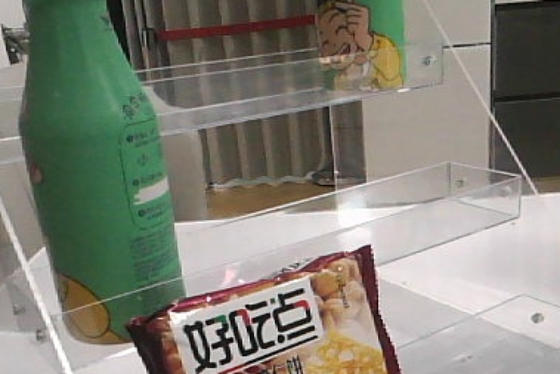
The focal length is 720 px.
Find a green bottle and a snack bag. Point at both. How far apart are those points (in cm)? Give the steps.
Green bottle: at (96, 154), depth ≈ 34.2 cm
Snack bag: at (277, 351), depth ≈ 37.0 cm
Difference in the image plane ≈ 12.6 cm
Depth difference = 37.0 − 34.2 = 2.8 cm
Total distance = √(difference in the image plane² + depth difference²) = √(12.6² + 2.8²) = 12.9 cm
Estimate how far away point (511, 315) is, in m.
0.609
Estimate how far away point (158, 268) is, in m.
0.375
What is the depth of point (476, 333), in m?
0.583
